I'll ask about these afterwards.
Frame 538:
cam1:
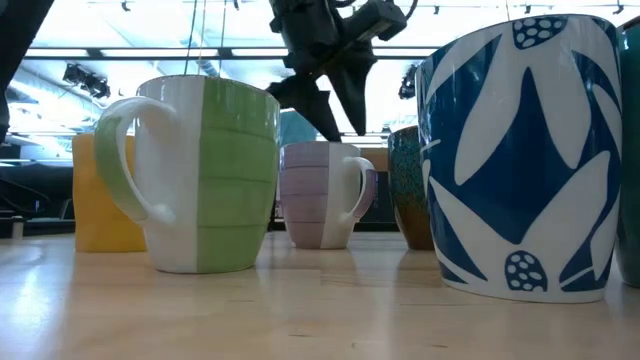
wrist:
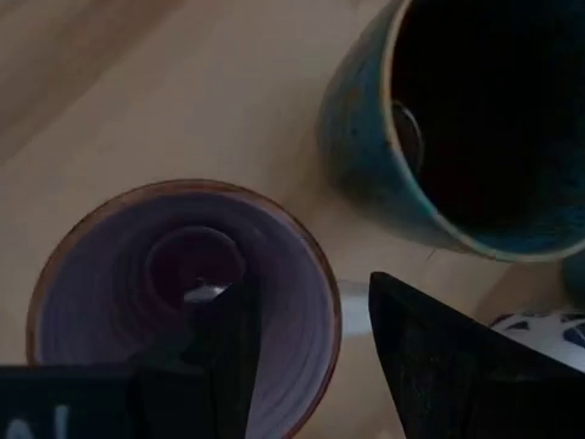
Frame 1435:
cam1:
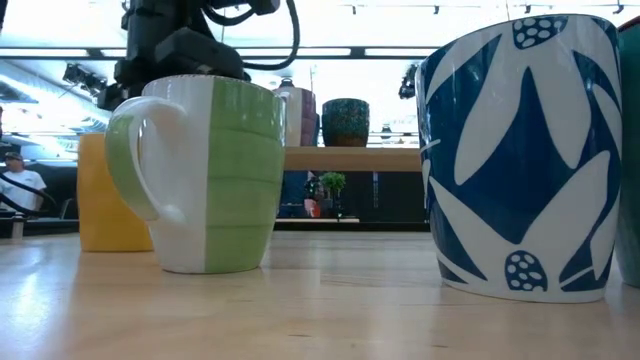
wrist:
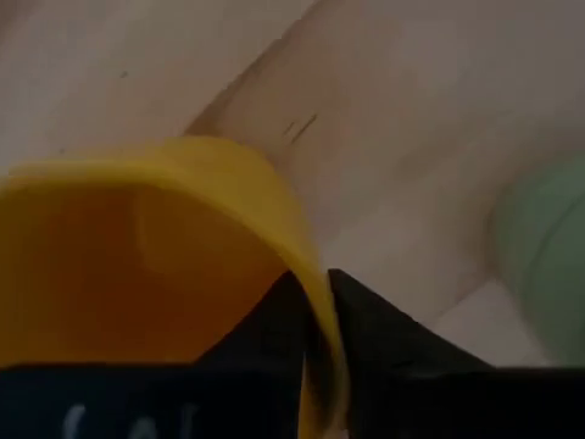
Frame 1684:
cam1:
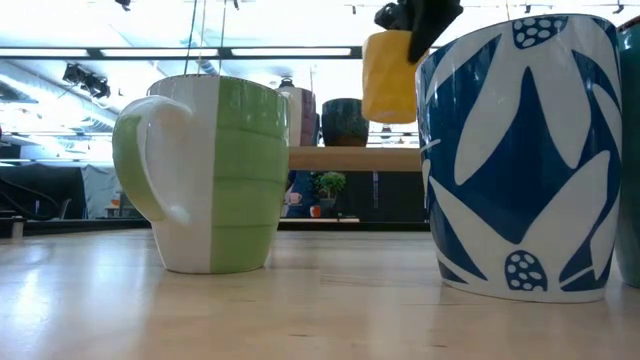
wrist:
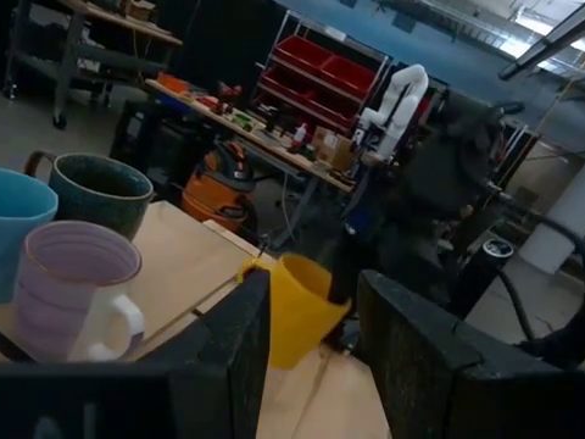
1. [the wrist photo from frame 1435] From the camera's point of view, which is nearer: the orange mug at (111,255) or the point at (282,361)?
Comparing the orange mug at (111,255) and the point at (282,361), the smaller distance from the camera belongs to the point at (282,361).
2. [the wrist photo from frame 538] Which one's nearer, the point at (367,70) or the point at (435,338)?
Between the point at (367,70) and the point at (435,338), the one that comes first in depth is the point at (435,338).
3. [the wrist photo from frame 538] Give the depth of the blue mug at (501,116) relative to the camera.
From the lens, the blue mug at (501,116) is about 7.1 in away.
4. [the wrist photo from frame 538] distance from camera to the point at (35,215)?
Looking through the camera, the point at (35,215) is about 7.4 in away.
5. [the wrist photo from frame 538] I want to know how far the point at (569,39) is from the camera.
In camera coordinates, the point at (569,39) has a depth of 5.6 in.
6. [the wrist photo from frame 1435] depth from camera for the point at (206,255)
Measured from the camera, the point at (206,255) is 6.5 in away.
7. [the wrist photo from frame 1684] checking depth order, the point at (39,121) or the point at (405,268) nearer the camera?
When the point at (39,121) and the point at (405,268) are compared by distance to the camera, the closer is the point at (405,268).
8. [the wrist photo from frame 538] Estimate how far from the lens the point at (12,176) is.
The distance from the camera to the point at (12,176) is 7.3 in.
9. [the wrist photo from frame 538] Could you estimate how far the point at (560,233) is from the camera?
Along the camera's viewing axis, the point at (560,233) is 5.3 in out.
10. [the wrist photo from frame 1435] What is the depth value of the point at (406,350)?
The camera sees the point at (406,350) at a depth of 2.5 in.
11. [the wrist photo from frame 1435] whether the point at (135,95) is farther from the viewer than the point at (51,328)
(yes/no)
yes
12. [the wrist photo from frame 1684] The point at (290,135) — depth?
Relative to the camera, the point at (290,135) sits at a depth of 134.5 in.
